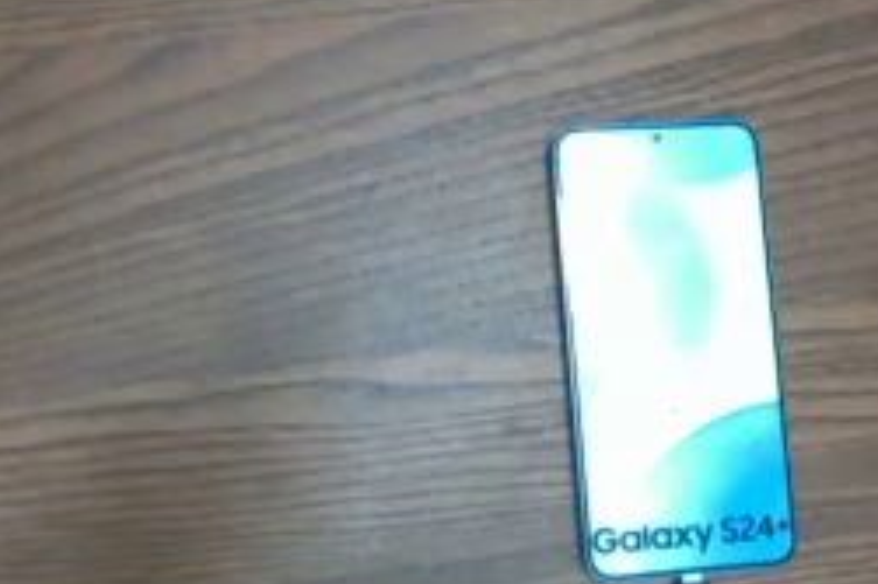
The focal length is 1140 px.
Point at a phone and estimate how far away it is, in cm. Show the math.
Location: (659, 183)
Opposite edges: (653, 124), (694, 570)
Span in pixels = sqrt((694 - 653)**2 + (570 - 124)**2) = 448 px
True span ~ 15.7 cm
Distance = focal length * true span / span in pixels = 1140 * 15.7 / 448 = 40.0 cm
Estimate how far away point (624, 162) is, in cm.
40.1
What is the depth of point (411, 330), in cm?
39.6
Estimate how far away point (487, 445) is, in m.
0.395
